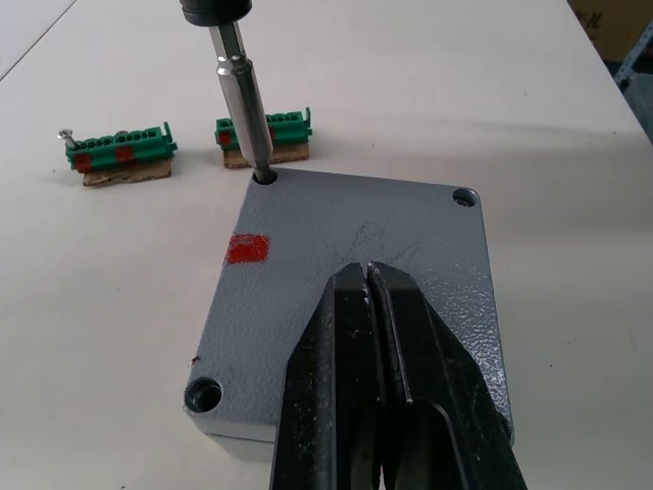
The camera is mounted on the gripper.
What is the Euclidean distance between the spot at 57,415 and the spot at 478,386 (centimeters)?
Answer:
14.7cm
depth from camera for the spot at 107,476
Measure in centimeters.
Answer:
13.1cm
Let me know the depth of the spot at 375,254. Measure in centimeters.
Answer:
11.0cm
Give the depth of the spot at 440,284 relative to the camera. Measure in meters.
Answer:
0.106m
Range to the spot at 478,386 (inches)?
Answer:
2.5in
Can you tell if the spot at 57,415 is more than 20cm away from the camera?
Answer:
no
